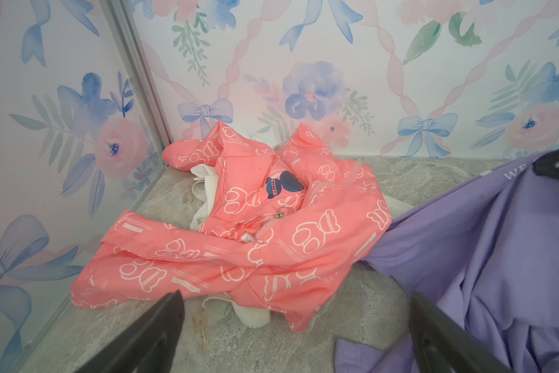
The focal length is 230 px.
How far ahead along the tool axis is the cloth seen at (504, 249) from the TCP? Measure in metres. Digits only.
0.120
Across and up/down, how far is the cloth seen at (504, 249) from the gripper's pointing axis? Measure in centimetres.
right by 22.7; down by 9.2
